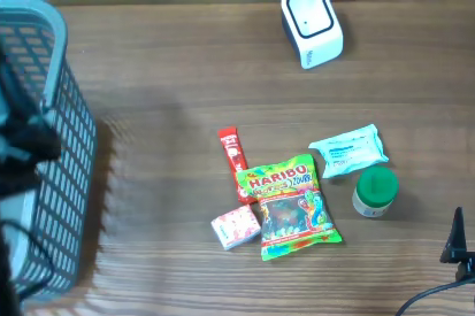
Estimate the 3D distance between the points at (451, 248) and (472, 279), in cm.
6.5
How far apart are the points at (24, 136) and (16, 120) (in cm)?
2.0
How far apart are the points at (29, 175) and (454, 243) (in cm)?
53.2
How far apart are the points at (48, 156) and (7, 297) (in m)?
0.10
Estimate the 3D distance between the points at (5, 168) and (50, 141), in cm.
3.9
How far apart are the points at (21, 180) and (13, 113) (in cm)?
4.8
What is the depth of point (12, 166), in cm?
35.7
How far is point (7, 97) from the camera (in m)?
0.33
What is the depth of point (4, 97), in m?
0.33
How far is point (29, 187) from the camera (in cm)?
36.2
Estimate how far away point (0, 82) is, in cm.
33.8
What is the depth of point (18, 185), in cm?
35.0
